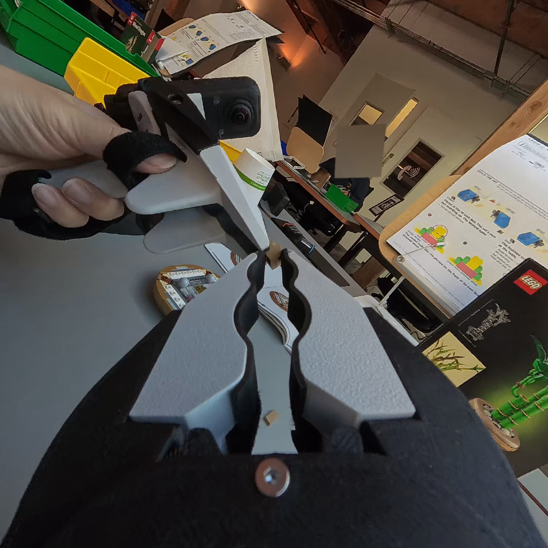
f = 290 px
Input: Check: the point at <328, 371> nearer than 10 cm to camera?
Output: Yes.
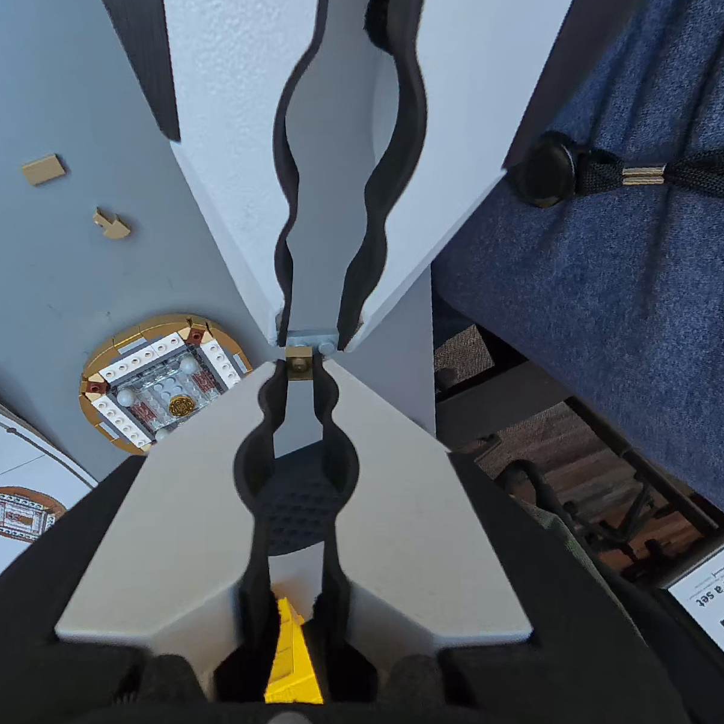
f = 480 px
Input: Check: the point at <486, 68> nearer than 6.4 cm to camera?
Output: No.
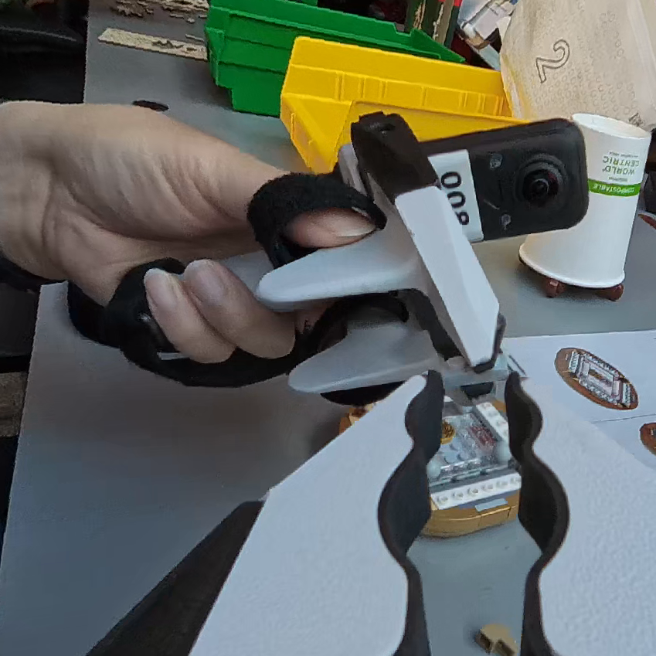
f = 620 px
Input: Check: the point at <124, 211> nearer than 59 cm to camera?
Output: Yes.
